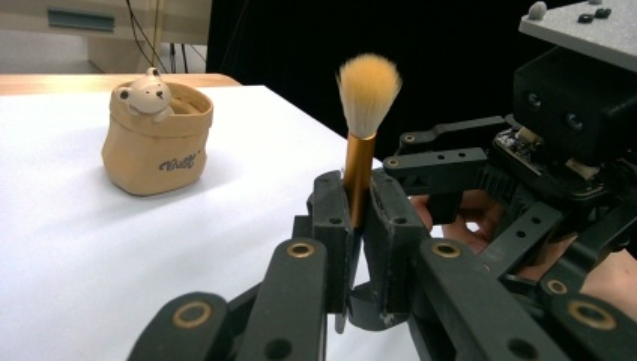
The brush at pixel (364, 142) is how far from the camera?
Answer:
Around 9.1 cm.
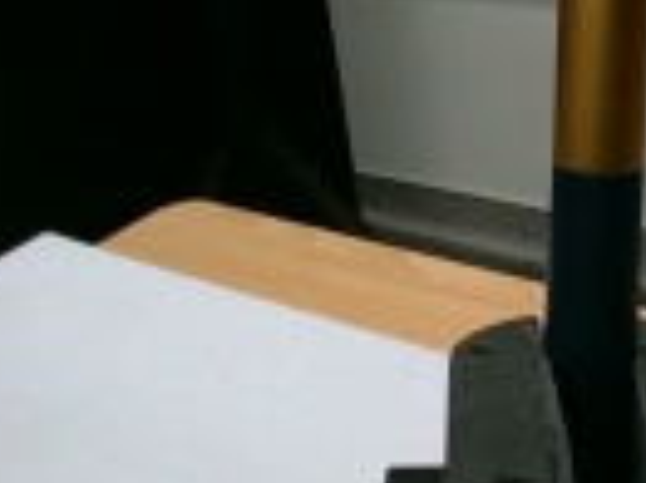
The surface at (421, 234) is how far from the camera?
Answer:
Around 177.0 cm.
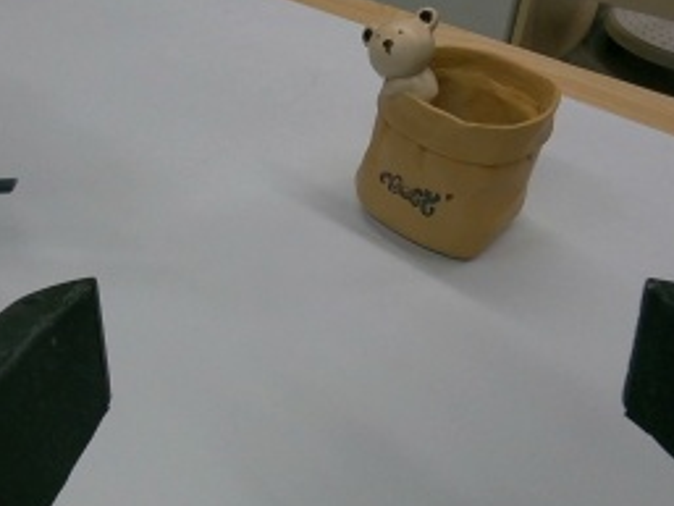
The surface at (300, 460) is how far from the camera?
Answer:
Around 20.3 cm.
